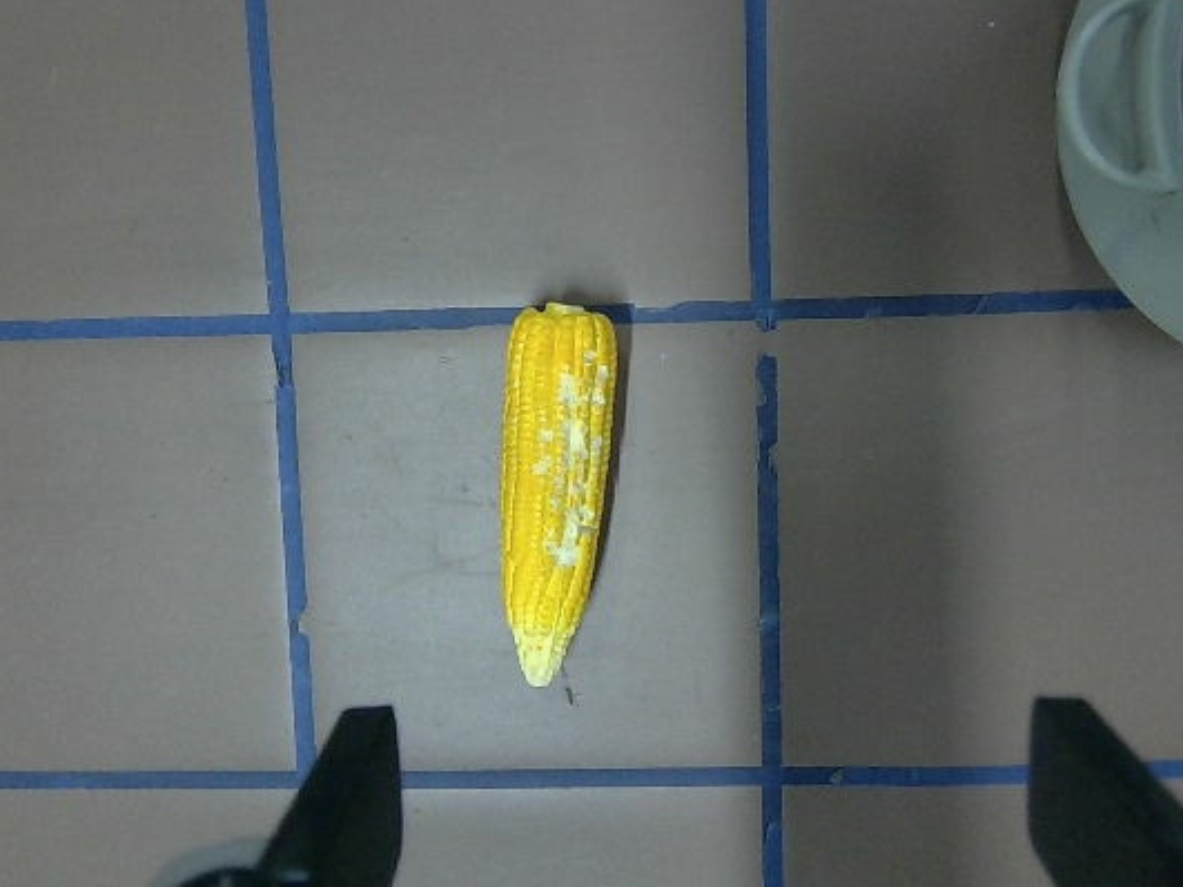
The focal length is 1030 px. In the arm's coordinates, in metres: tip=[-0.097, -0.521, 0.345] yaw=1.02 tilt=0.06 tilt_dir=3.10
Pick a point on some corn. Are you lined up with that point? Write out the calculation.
Corn: at (562, 362)
Spot straight below the gripper: (678, 430)
Gap right in the image ≈ -0.052 m
Gap up in the image ≈ 0.037 m
Image right, in the arm's axes = (cos(yaw), sin(yaw)) = (cos(1.02), sin(1.02)) = (0.523, 0.852)
Image up, in the arm's axes = (-sin(yaw), cos(yaw)) = (-0.852, 0.523)
Move = gap right × image right + gap up × image up = -0.052 × (0.523, 0.852) + 0.037 × (-0.852, 0.523) = (-0.059, -0.025) m
Goal = tip + move = (-0.097, -0.521) + (-0.059, -0.025) = (-0.156, -0.546) m
Length of the move = √((-0.059)² + (-0.025)²) = 0.064 m
Lined up (within 0.02 m)? 0.064 ≥ 0.02, so no
